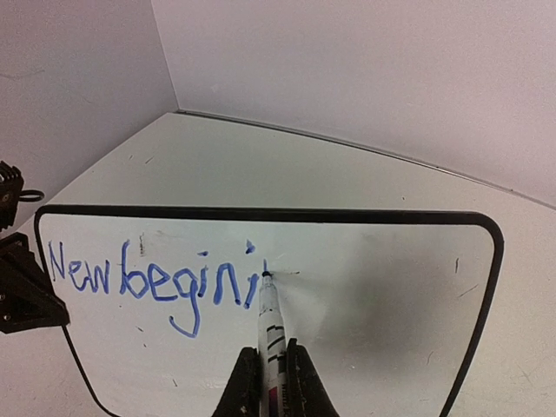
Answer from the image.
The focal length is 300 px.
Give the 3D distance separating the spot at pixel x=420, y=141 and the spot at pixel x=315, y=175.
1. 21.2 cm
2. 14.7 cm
1
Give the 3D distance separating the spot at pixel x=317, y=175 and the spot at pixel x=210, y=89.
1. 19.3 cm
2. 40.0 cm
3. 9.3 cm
2
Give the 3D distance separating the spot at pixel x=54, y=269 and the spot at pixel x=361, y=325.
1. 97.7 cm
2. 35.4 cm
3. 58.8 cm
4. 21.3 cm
4
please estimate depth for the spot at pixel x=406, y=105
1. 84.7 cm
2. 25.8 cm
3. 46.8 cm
3
